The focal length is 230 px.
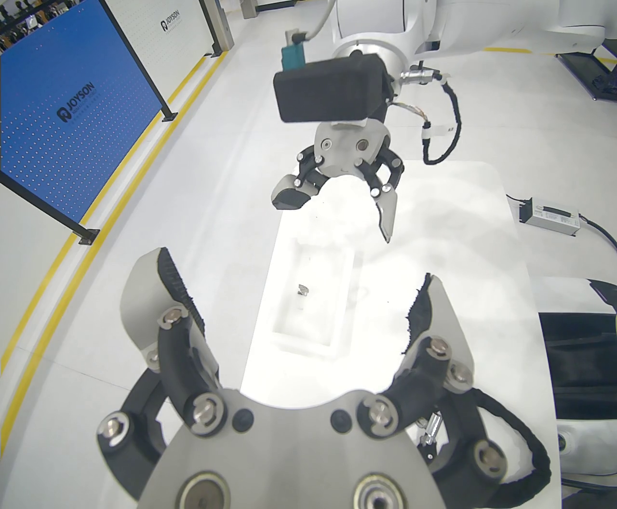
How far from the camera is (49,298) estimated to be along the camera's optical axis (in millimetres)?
1515

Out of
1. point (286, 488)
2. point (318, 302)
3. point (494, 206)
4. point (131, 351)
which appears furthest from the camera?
point (131, 351)

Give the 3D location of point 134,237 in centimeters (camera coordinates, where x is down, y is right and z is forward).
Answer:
(-15.6, -116.0, 162.6)

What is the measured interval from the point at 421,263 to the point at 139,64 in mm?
2806

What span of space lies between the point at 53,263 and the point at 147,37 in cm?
214.8

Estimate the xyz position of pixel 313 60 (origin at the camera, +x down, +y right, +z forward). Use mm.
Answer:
(-2189, 203, 2440)

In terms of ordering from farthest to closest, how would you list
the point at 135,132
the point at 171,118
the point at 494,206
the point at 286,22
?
the point at 286,22 → the point at 171,118 → the point at 135,132 → the point at 494,206

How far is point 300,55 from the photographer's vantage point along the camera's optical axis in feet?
0.475

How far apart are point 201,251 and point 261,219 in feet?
1.415

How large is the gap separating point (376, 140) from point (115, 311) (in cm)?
168.8

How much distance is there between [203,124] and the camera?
2183 millimetres

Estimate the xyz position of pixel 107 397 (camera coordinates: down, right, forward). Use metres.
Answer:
(0.709, -0.963, 1.110)

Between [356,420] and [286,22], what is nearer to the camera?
[356,420]

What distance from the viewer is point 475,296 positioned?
1.593 ft

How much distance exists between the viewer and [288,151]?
175.1 cm

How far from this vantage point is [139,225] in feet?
5.491

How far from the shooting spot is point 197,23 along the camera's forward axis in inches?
100.85

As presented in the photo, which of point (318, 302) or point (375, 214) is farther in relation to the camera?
point (375, 214)

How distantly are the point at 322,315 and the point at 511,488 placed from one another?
0.433m

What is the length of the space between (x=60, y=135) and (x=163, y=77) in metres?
1.317

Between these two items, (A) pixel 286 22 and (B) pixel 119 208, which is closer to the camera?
(B) pixel 119 208

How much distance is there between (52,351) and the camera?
1.311 meters

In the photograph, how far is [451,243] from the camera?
54.9cm
